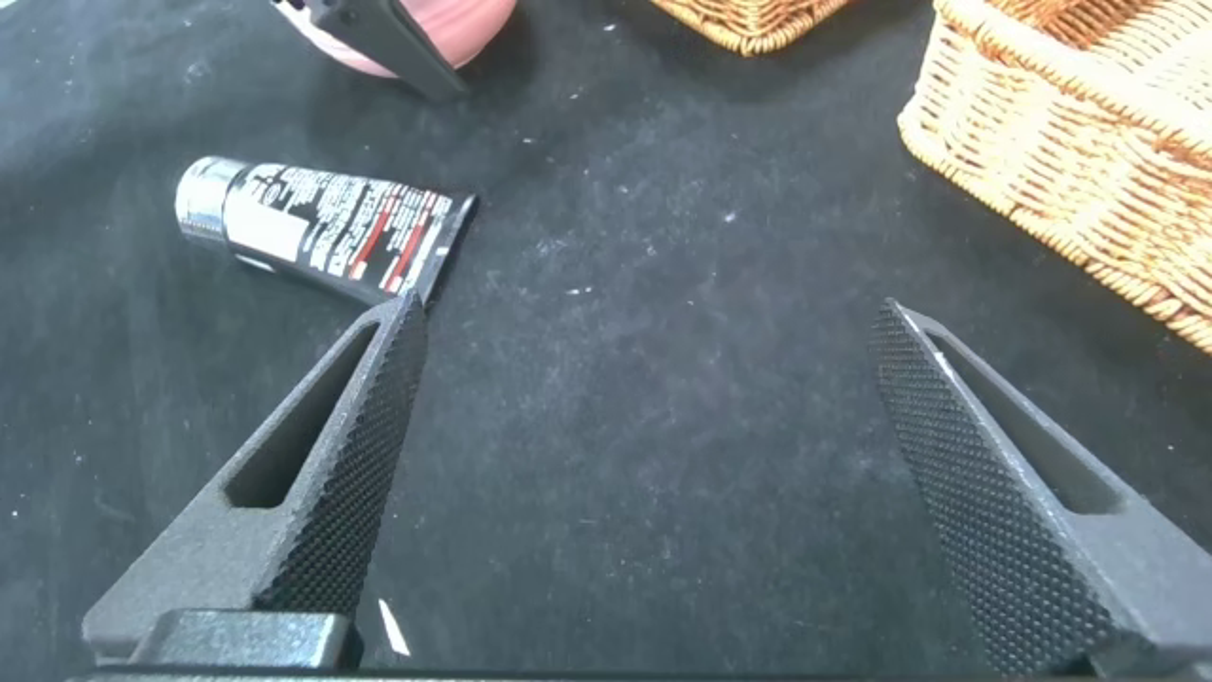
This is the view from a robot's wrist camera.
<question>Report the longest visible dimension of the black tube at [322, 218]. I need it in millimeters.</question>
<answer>128 millimeters</answer>
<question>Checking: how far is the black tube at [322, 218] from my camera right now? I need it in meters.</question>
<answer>0.285 meters</answer>
